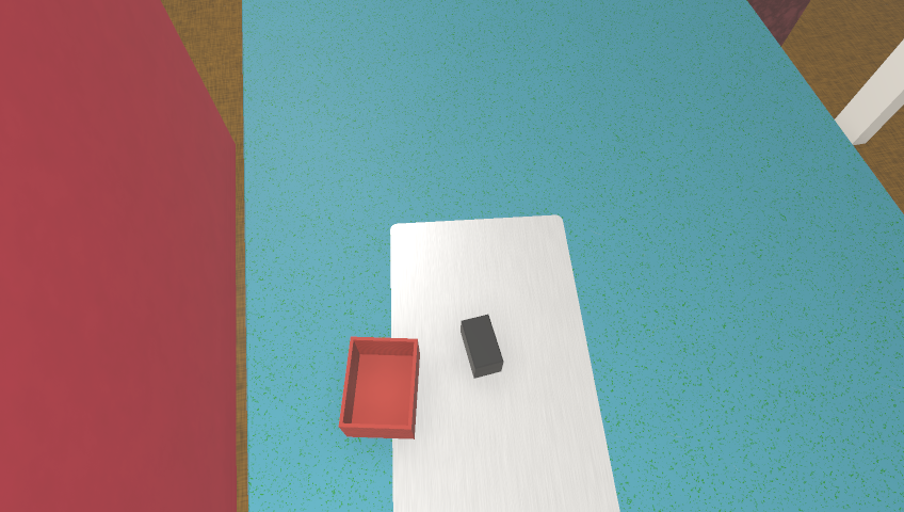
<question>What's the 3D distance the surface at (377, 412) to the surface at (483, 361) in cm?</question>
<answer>12.4 centimeters</answer>
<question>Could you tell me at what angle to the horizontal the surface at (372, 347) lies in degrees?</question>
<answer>90°</answer>
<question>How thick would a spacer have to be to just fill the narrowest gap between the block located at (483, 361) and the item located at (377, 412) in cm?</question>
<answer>5.0 centimeters</answer>
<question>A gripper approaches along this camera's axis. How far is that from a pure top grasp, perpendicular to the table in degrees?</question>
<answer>30°</answer>
